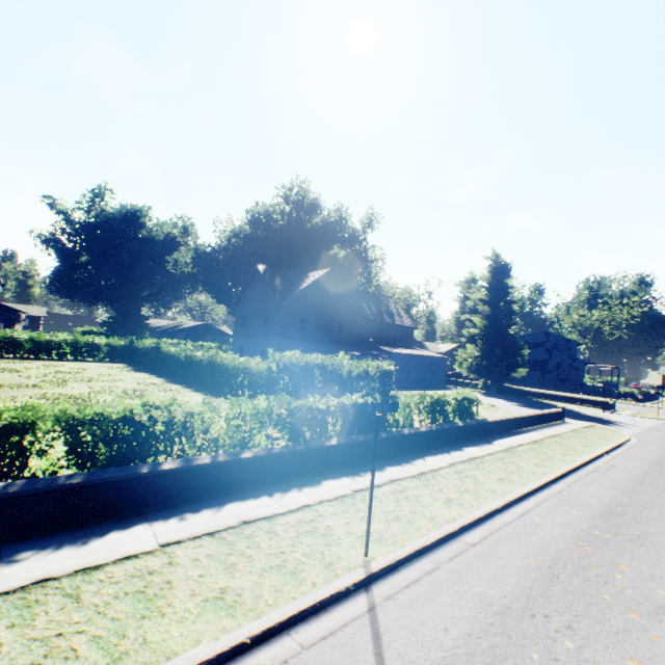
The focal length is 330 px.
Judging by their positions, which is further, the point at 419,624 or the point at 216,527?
the point at 216,527

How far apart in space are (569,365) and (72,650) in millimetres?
61731

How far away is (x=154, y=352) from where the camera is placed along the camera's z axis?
28.6 meters

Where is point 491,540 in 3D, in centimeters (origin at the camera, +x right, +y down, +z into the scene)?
(298, 389, 621)

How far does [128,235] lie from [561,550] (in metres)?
69.3

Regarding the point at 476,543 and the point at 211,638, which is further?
the point at 476,543

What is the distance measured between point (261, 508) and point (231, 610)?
8.13 feet

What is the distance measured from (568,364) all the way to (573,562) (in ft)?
183

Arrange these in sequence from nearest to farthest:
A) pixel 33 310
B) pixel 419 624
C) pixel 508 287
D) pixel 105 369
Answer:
pixel 419 624
pixel 105 369
pixel 508 287
pixel 33 310

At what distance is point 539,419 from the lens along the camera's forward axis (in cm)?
1844

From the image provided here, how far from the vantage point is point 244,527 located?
569cm

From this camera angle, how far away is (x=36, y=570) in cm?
427

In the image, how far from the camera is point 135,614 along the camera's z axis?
375 centimetres

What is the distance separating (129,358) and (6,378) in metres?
15.5

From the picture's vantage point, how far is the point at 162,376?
24.9 metres

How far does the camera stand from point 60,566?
4383 mm

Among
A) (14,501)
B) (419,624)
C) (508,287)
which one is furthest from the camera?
(508,287)

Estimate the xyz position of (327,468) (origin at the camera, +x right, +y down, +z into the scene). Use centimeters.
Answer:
(-12, 357, 875)

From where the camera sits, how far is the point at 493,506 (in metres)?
7.43

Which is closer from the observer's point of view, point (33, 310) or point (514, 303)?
point (514, 303)

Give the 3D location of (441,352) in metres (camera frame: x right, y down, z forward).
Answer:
(23.43, 4.37, 71.75)

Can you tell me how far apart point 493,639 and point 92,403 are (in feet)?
50.6

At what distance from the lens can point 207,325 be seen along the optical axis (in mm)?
61750
